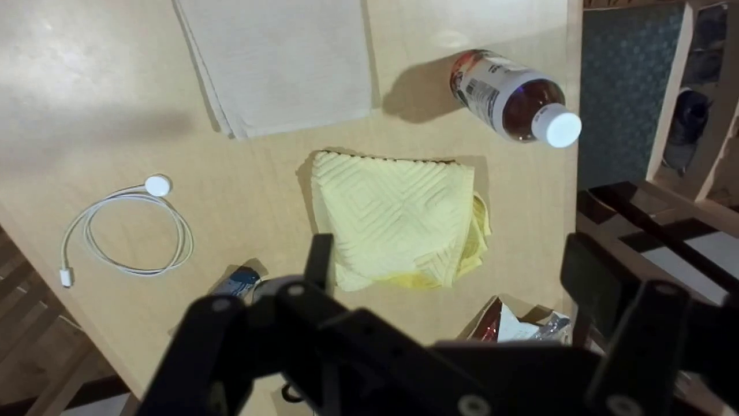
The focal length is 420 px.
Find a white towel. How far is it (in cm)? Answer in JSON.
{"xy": [278, 48], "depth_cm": 46.1}
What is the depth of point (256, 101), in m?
0.48
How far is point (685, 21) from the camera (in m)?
0.81
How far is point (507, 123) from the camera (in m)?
0.38
